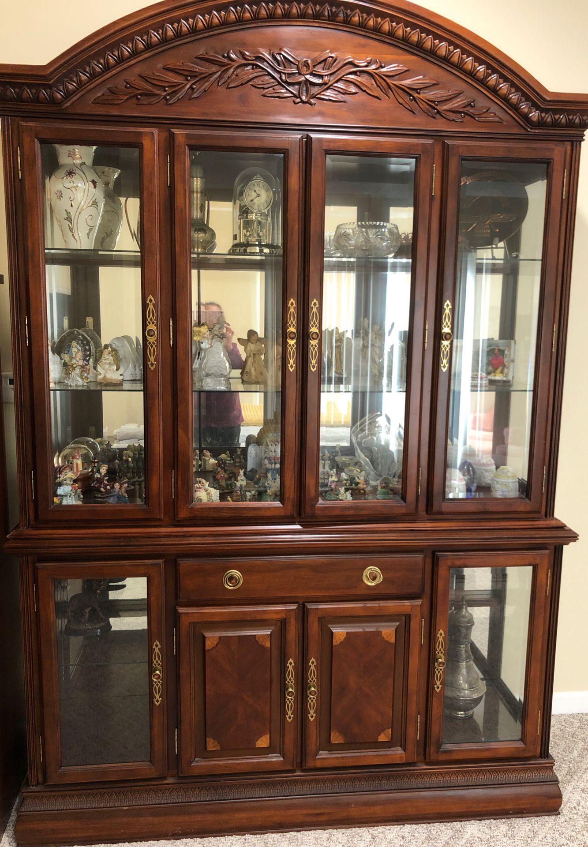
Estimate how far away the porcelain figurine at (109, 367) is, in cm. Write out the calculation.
Endpoints: (109, 344), (109, 384)
Physical size ≈ 11.8 cm
Apparent size = 384 - 344 = 40 px
Focal length ≈ 630 px
Distance = focal length * physical size / apparent size = 630 * 11.8 / 40 = 185.8 cm
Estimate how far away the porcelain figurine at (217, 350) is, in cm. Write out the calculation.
Endpoints: (220, 313), (219, 390)
Physical size ≈ 22.6 cm
Apparent size = sqrt((220 - 219)^2 + (390 - 313)^2) = 77 px
Distance = focal length * physical size / apparent size = 630 * 22.6 / 77 = 184.9 cm
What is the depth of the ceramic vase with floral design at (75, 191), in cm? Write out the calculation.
Endpoints: (75, 145), (75, 248)
Physical size ≈ 28.5 cm
Apparent size = 248 - 145 = 103 px
Distance = focal length * physical size / apparent size = 630 * 28.5 / 103 = 174.3 cm
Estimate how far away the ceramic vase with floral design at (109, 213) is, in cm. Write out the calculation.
Endpoints: (107, 166), (107, 250)
Physical size ≈ 23.5 cm
Apparent size = 250 - 166 = 84 px
Distance = focal length * physical size / apparent size = 630 * 23.5 / 84 = 176.2 cm
